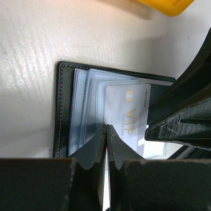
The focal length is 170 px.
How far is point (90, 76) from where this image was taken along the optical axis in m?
0.133

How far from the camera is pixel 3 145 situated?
11.4 centimetres

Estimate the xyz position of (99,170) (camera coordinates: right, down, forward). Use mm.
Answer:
(-2, 24, 64)

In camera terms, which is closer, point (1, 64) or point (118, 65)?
point (1, 64)

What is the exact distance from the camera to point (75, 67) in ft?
0.430

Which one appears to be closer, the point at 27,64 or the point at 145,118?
the point at 27,64

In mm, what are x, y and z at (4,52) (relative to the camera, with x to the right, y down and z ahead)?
(-61, -32, 105)

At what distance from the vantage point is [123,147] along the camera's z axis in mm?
93

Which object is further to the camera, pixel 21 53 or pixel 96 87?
pixel 96 87

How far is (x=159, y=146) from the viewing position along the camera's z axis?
223 mm

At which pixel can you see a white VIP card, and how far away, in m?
(128,115), 0.164 m

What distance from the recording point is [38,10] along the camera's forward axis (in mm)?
112

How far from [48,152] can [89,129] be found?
0.036m

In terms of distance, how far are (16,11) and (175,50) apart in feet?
0.587

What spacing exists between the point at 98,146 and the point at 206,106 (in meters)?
0.105

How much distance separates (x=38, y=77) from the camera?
12.0 cm

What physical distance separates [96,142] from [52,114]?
1.88 inches

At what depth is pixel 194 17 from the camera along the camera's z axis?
0.228 meters
